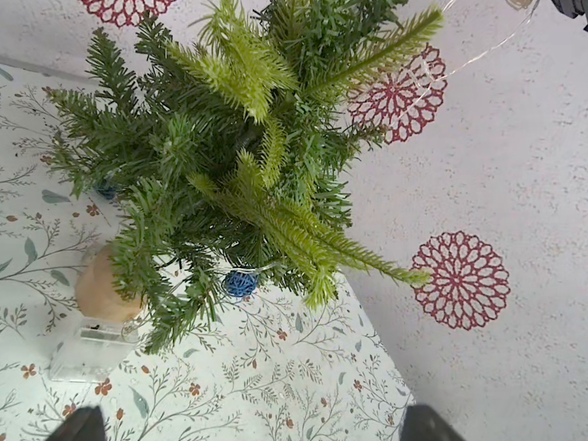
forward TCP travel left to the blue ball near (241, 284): 0.219 m
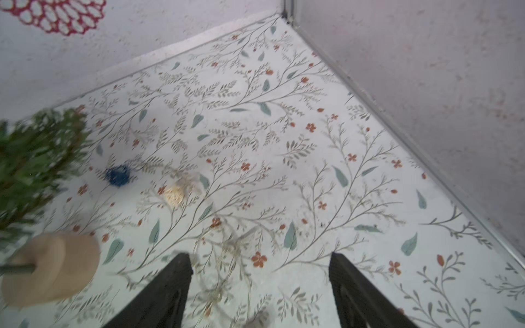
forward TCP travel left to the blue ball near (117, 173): 0.194 m
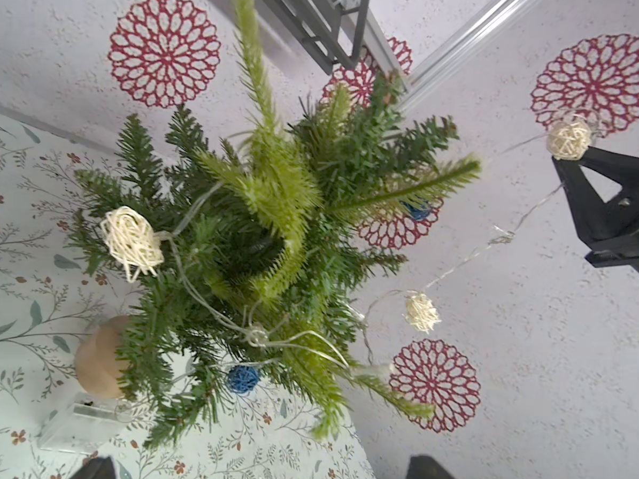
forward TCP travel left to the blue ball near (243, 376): 0.178 m
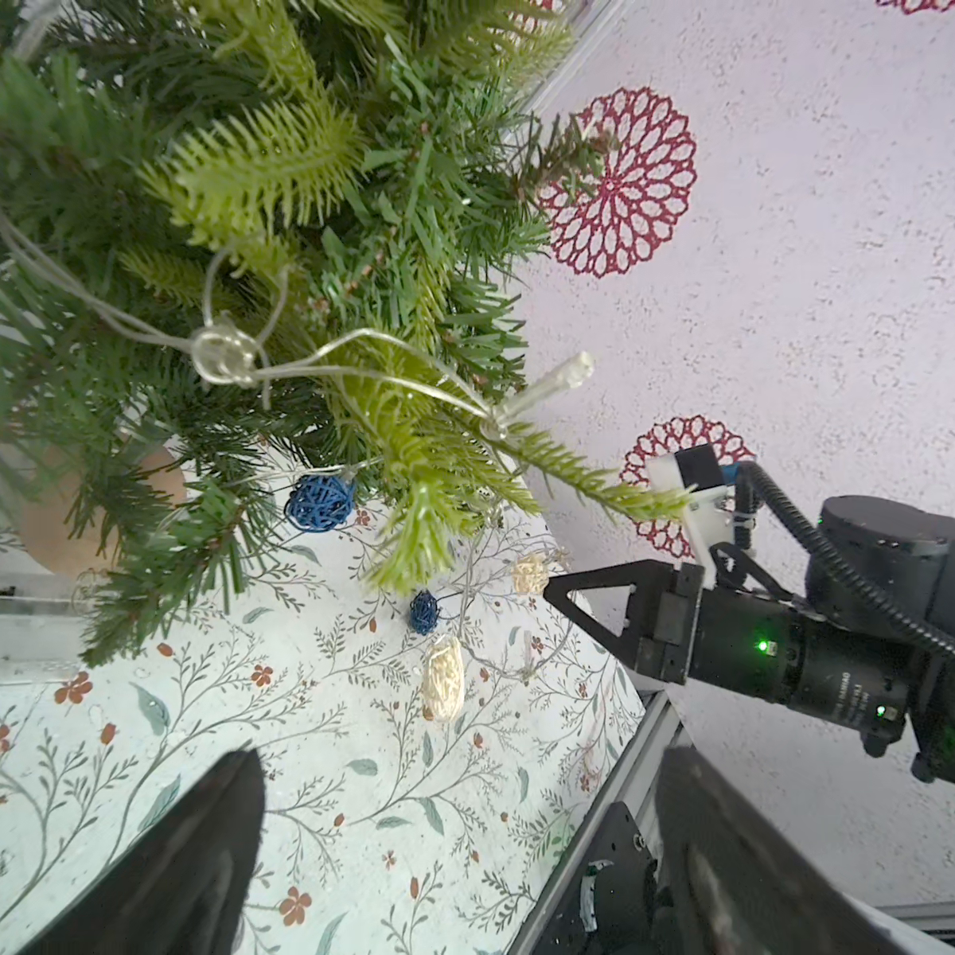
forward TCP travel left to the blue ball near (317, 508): 0.143 m
